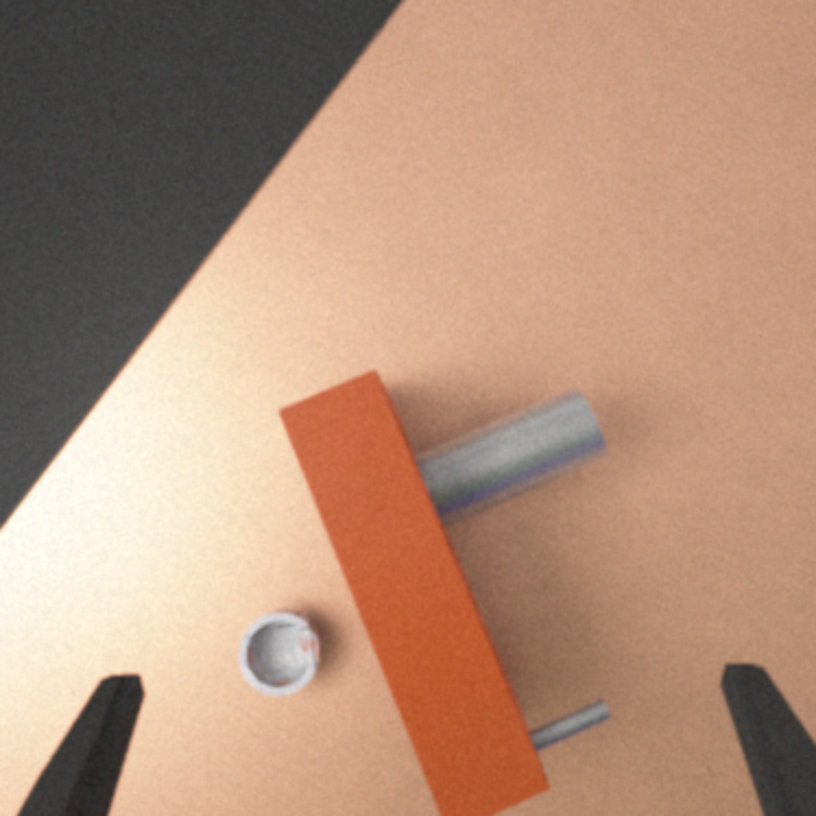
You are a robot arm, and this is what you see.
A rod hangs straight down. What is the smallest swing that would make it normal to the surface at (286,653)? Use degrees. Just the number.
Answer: 0
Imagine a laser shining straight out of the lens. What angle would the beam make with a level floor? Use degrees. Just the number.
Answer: 87
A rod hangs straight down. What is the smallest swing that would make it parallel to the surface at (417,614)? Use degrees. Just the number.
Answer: 90
